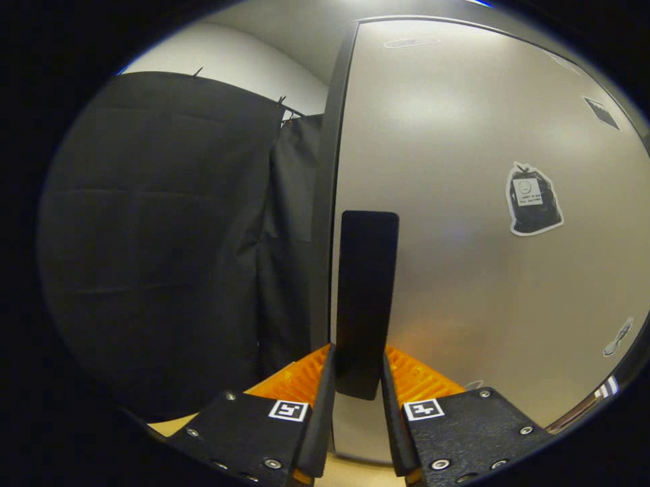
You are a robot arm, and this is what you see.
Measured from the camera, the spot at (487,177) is 10.8 cm away.
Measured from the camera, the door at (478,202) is 11.4 cm away.
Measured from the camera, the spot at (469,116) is 10.7 cm away.
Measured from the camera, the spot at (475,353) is 11.4 cm away.
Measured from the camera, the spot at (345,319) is 11.9 cm away.
